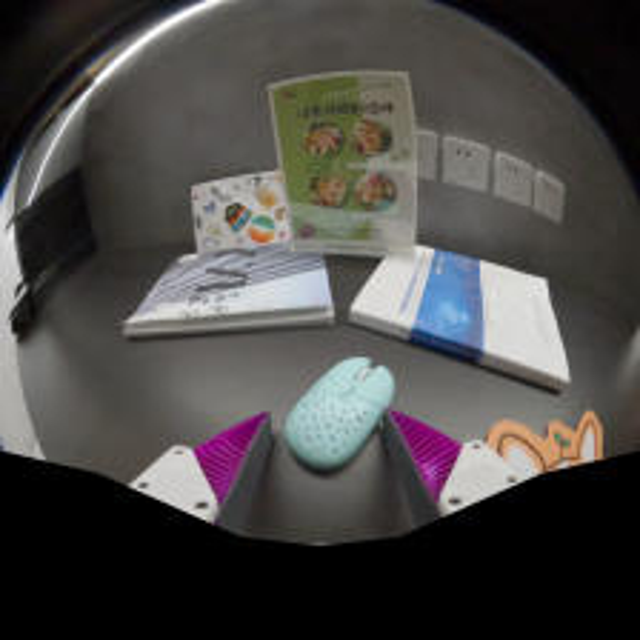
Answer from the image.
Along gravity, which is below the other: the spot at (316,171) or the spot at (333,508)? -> spot at (333,508)
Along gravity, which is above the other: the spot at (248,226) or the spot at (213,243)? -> spot at (248,226)
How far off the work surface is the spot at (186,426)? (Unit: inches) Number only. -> 0.0
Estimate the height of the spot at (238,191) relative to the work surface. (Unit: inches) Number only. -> 4.8
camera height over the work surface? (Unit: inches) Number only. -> 7.7
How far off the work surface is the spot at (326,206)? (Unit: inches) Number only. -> 3.8
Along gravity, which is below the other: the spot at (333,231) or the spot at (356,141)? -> spot at (333,231)
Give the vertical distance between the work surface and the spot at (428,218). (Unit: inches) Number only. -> 2.8
